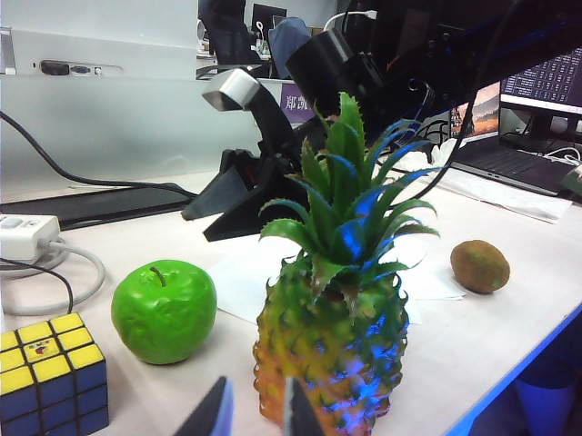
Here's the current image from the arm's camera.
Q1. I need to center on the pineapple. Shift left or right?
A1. Right

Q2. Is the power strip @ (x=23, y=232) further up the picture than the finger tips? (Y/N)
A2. Y

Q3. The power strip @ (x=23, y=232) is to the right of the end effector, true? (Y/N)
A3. N

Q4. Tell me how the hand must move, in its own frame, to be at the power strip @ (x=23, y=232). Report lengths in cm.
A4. Left by 26.8cm, down by 13.2cm, forward by 28.7cm

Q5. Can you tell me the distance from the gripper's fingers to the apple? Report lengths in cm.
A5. 23.1cm

